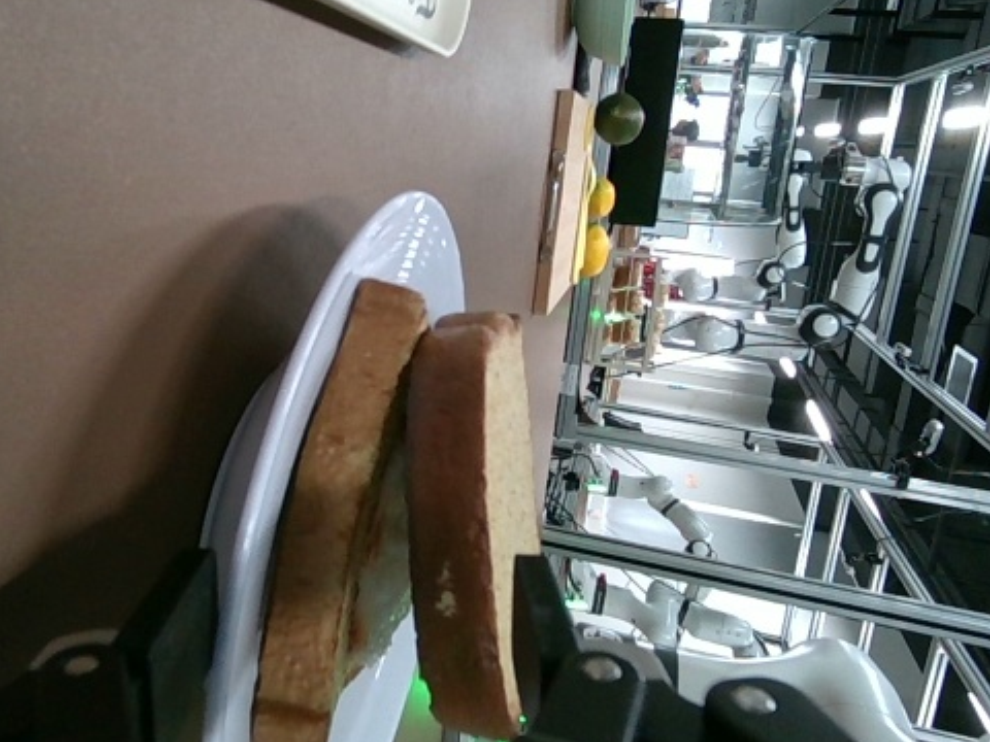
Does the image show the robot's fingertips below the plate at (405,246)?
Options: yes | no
yes
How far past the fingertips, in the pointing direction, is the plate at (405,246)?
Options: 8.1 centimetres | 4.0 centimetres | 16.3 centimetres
8.1 centimetres
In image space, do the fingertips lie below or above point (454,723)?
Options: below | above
above
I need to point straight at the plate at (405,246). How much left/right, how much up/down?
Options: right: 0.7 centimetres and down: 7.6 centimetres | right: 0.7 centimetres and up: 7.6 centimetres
right: 0.7 centimetres and up: 7.6 centimetres
